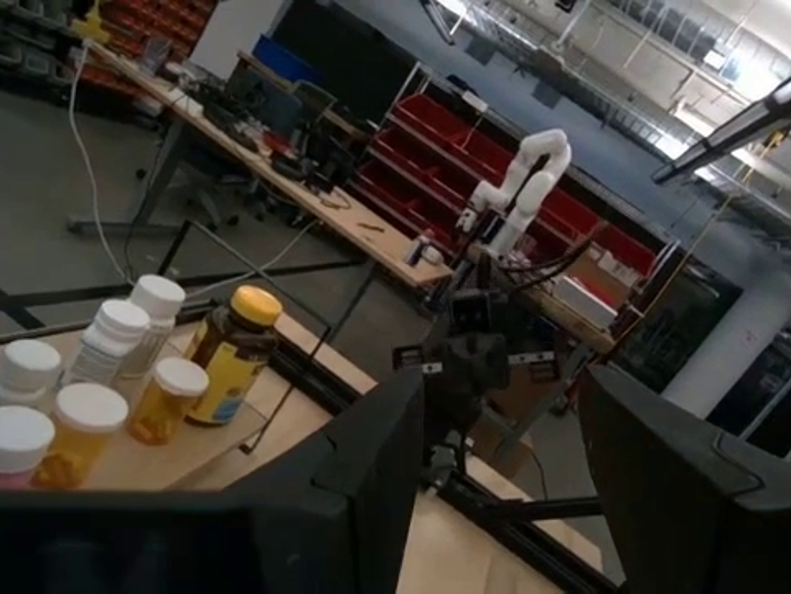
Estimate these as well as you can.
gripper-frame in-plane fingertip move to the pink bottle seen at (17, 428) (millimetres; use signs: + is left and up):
(273, -121)
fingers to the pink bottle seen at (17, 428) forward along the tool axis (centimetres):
17.0
